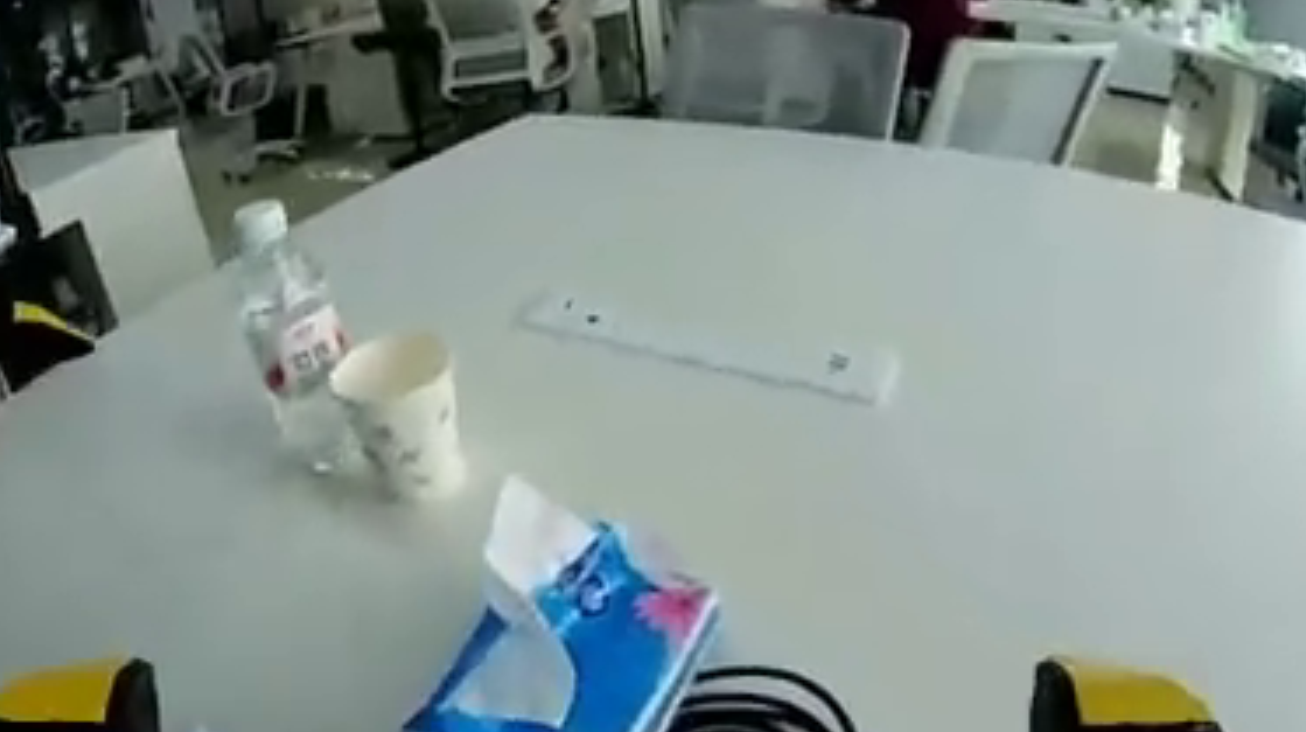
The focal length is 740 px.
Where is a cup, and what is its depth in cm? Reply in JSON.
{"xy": [393, 383], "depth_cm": 43.5}
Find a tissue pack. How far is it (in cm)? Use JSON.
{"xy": [551, 712], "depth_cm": 23.1}
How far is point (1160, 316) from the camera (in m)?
0.514
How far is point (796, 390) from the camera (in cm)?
49.9
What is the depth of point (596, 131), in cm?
113.0
